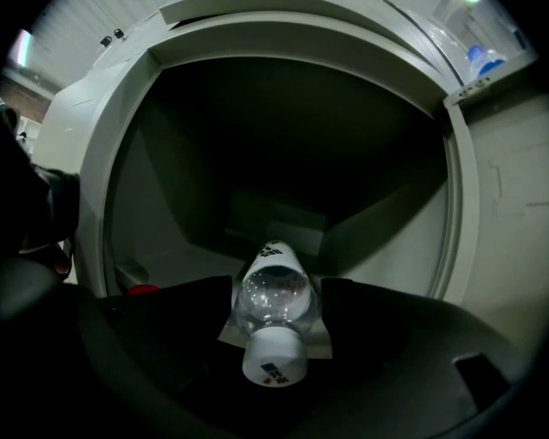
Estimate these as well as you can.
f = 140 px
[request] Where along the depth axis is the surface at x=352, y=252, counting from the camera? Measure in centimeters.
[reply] Maybe 23.9 centimeters.
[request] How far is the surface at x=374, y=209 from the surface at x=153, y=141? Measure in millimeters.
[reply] Best guess: 320 millimeters.
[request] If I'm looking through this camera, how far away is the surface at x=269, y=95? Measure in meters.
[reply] About 0.124 meters.
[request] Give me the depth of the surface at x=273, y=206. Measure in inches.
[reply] Maybe 17.5 inches.
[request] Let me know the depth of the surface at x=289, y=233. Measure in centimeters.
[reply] The camera is 44.4 centimeters from the surface at x=289, y=233.
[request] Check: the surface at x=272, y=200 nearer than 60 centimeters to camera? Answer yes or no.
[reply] yes
